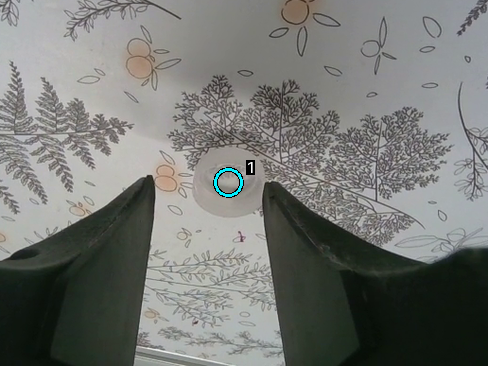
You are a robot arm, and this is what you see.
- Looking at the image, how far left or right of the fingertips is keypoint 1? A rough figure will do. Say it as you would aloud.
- right nine millimetres
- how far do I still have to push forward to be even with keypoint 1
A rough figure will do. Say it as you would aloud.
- sixteen millimetres
